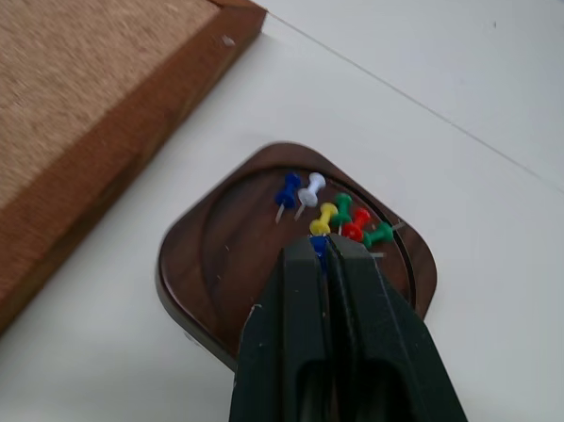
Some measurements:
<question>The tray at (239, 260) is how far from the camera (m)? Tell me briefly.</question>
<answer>The tray at (239, 260) sits about 0.130 m away.</answer>
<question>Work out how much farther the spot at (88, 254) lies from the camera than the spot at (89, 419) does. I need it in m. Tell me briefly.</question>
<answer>It's 0.021 m farther away.</answer>
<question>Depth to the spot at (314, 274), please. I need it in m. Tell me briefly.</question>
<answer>Somewhere near 0.073 m.</answer>
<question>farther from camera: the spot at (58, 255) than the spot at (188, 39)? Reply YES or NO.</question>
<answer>NO</answer>
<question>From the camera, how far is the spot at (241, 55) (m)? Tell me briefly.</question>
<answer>0.195 m from the camera.</answer>
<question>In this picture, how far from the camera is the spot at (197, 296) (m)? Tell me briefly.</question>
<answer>It's about 0.115 m away.</answer>
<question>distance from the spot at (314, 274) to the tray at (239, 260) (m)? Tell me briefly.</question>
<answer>I get 0.061 m.</answer>
